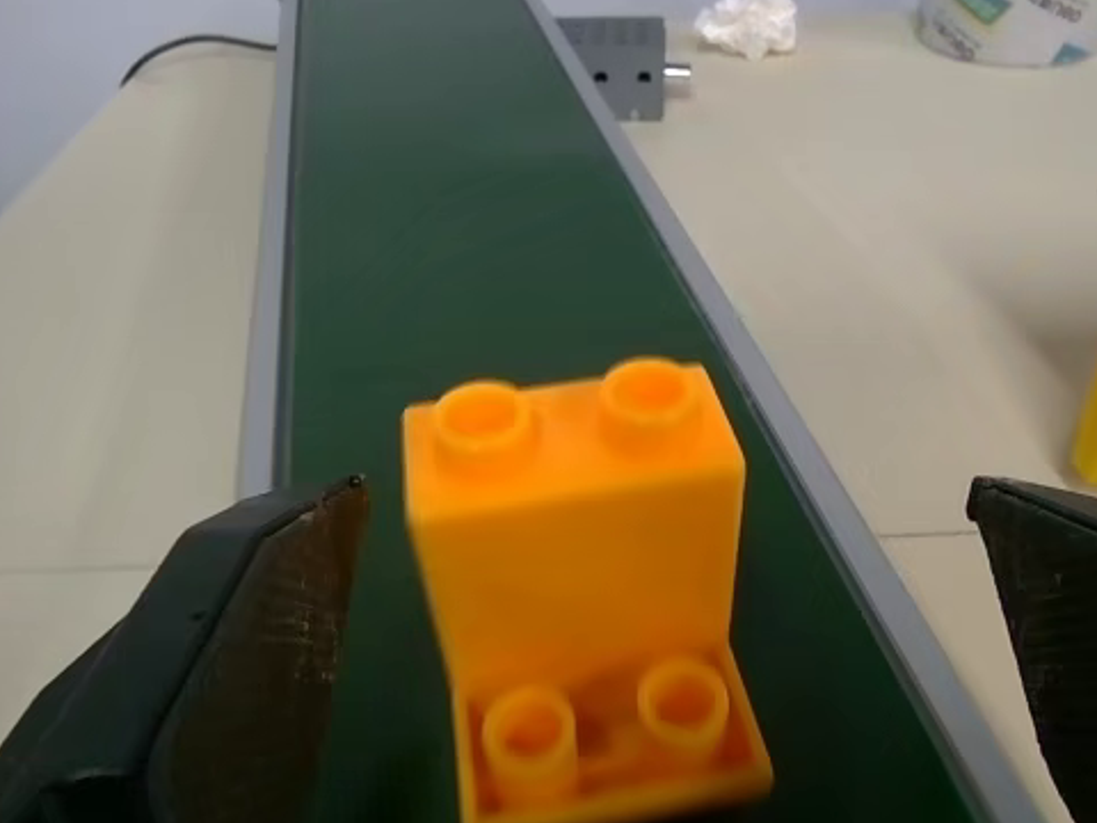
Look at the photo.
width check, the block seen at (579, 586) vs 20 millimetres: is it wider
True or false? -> true
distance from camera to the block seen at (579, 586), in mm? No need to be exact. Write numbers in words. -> ninety-seven millimetres
